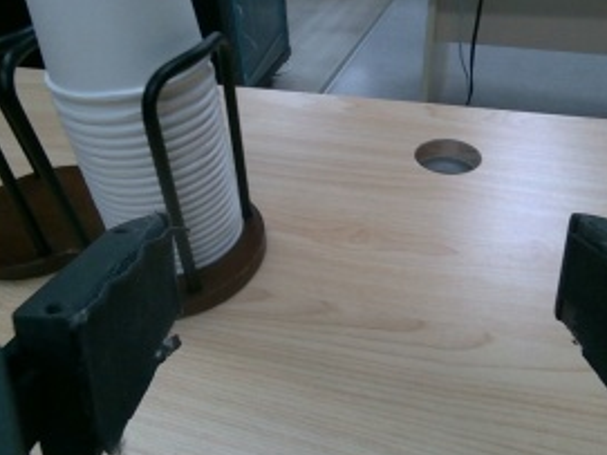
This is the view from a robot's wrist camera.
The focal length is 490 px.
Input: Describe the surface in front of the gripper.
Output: A light wood-grain tabletop
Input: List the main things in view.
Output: Stacked white cups, a holder with dark rods, a round hole in the table, a dark cable, two gripper fingers
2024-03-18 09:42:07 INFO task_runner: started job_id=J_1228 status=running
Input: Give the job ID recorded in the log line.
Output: The job ID in the log line is J_1228.
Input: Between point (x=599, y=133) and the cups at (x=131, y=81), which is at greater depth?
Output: point (x=599, y=133)
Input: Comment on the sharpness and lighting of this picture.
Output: Slightly soft and grainy, with dim indoor light
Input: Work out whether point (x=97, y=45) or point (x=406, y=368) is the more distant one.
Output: point (x=406, y=368)
